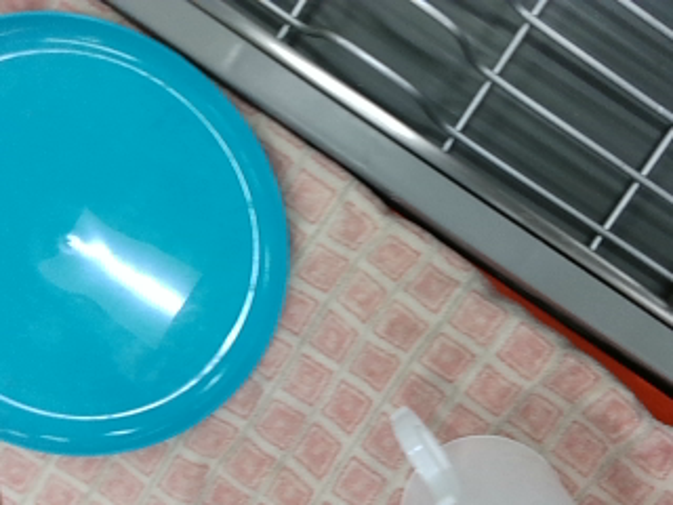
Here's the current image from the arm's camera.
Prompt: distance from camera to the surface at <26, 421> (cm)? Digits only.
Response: 27.0

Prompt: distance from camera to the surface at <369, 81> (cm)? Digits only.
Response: 31.7

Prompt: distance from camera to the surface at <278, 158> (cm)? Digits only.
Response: 25.6

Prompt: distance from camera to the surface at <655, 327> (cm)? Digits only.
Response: 23.9

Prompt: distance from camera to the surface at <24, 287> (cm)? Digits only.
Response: 26.4

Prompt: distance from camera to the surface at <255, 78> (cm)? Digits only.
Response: 23.4

